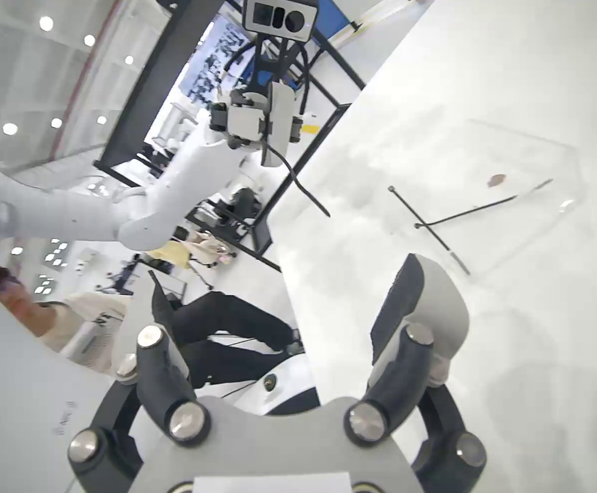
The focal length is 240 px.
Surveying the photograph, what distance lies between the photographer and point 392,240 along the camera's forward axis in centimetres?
25.7

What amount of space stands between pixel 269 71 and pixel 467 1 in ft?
1.286

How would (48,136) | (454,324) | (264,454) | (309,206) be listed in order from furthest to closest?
(48,136)
(309,206)
(454,324)
(264,454)

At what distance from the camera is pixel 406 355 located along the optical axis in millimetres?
72

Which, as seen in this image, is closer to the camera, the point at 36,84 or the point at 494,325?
the point at 494,325

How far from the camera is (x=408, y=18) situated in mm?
1743

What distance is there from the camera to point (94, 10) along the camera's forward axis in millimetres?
2398

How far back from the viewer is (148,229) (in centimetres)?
48.0

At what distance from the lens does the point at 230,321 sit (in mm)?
806

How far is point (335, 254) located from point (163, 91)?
2.944 ft

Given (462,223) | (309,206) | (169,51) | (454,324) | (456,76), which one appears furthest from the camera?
(169,51)

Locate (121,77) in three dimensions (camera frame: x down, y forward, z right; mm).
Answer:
(-2509, 3278, -2647)

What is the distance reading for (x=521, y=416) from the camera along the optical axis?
0.123m

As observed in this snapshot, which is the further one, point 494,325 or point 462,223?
point 462,223

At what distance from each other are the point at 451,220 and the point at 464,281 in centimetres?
6.0

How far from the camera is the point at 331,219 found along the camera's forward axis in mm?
363

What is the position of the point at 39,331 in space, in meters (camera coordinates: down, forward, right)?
(0.246, 0.631, -0.746)

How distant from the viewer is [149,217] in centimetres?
46.3

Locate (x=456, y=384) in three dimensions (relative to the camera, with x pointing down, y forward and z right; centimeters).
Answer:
(8.9, 15.5, 10.2)

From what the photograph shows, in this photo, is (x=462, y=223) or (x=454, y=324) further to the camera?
(x=462, y=223)

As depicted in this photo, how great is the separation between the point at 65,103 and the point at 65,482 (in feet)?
15.215

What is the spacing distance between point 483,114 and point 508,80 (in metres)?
0.044

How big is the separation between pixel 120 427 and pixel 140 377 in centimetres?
1.6
